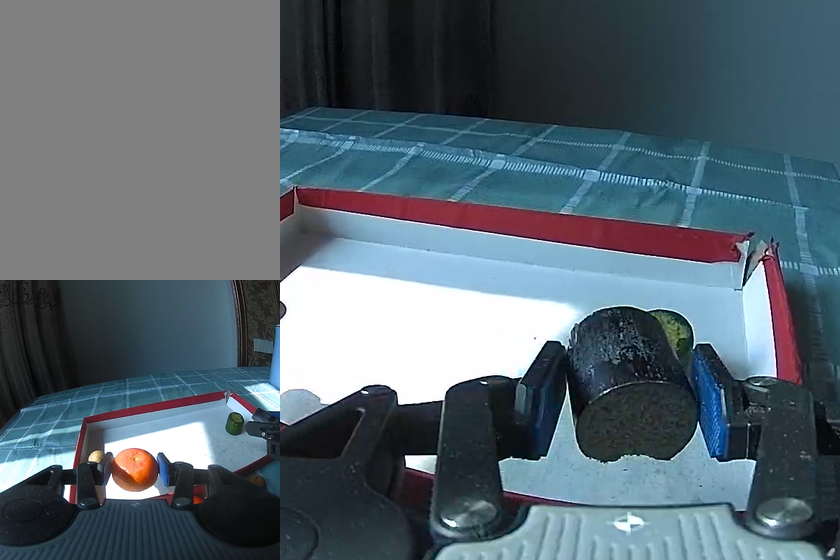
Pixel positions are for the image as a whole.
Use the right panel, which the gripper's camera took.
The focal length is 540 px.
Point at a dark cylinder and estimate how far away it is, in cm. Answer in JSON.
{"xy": [630, 391], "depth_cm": 11.8}
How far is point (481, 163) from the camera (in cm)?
48.6
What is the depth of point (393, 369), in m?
0.233
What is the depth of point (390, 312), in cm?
27.1
